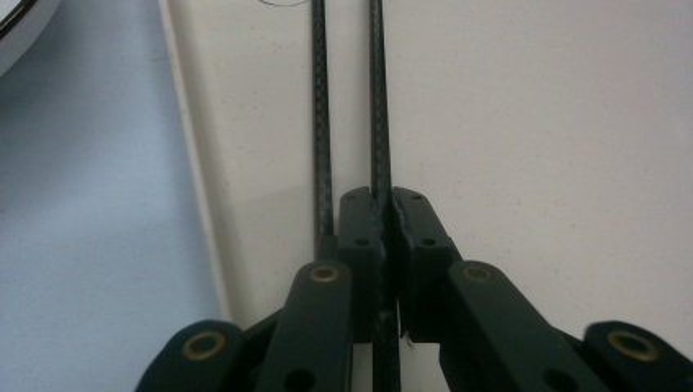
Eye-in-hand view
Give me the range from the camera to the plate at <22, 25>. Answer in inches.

3.1 in.

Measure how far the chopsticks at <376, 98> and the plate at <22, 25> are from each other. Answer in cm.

~9.5 cm

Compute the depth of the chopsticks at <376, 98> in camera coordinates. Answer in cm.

Estimated at 12.5 cm.

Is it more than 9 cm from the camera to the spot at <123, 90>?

yes

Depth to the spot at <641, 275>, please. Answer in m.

That's 0.137 m.

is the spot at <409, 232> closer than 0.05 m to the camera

no

